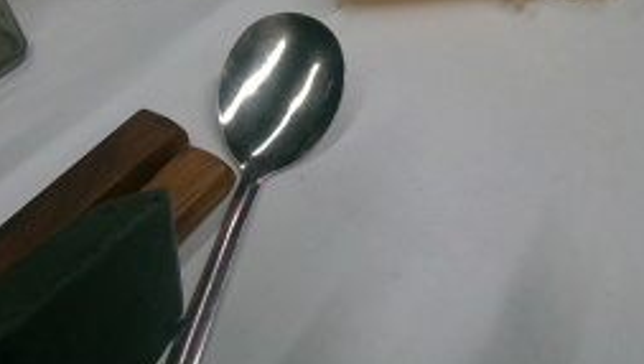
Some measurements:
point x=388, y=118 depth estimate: 17.6 cm
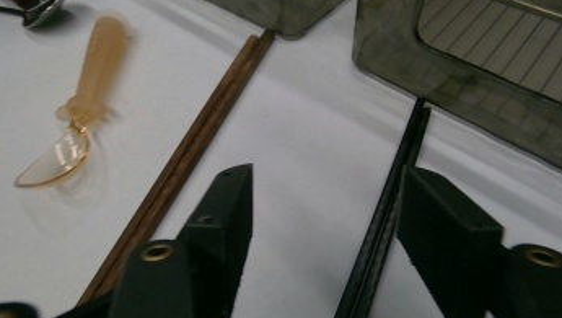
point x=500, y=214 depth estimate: 14.3 cm
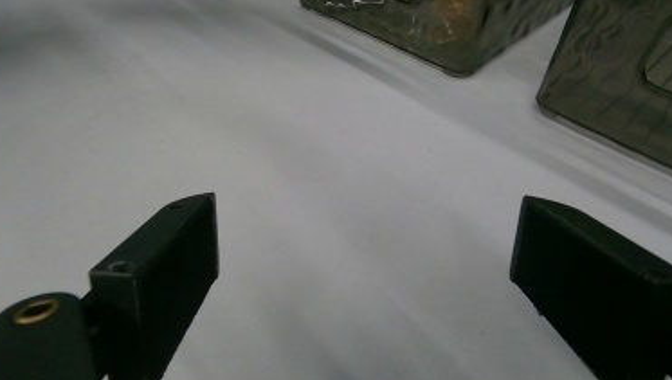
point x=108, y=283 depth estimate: 6.1 cm
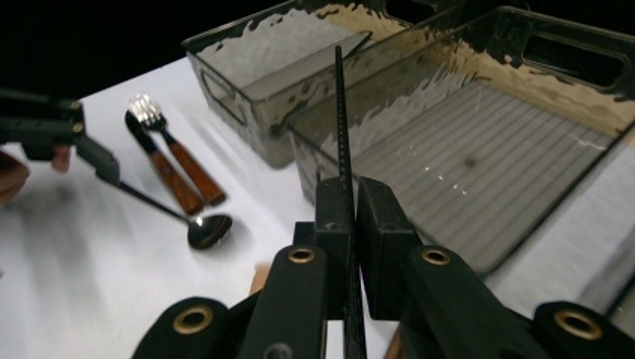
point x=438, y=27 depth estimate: 32.5 cm
